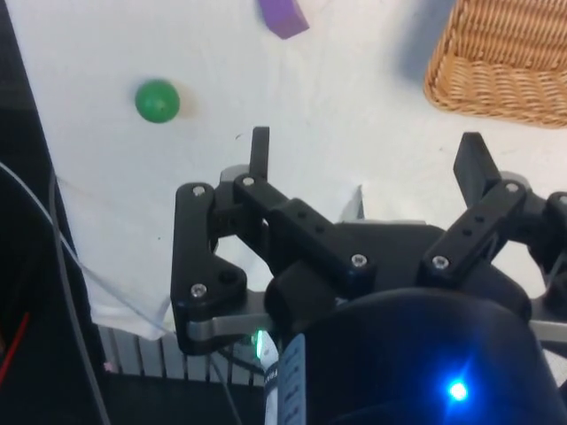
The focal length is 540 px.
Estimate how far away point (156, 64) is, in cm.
55.0
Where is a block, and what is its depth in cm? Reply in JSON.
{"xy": [283, 17], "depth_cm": 47.2}
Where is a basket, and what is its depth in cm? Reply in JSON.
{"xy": [506, 62], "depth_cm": 51.5}
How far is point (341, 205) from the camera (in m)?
0.670
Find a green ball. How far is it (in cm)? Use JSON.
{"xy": [156, 100], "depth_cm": 53.5}
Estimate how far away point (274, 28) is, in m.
0.490
